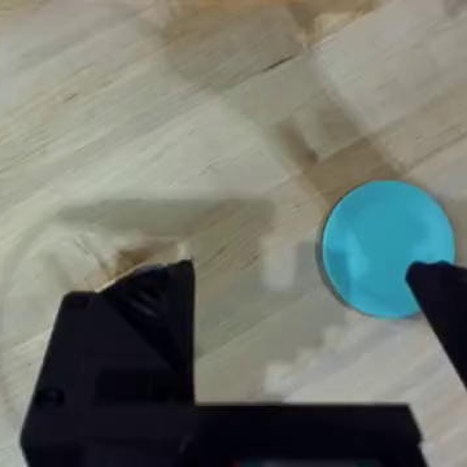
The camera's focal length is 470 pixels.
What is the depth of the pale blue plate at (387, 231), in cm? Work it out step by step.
True size ≈ 11.4 cm
Edge pixels: (345, 300), (424, 192)
Size in the image = √((424 − 345)² + (300 − 192)²) = 134 px
Depth = focal length × true size / size in the image = 470 × 11.4 / 134 = 40.0 cm
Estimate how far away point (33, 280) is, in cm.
37.8
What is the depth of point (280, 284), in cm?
39.6
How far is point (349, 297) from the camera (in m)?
0.393
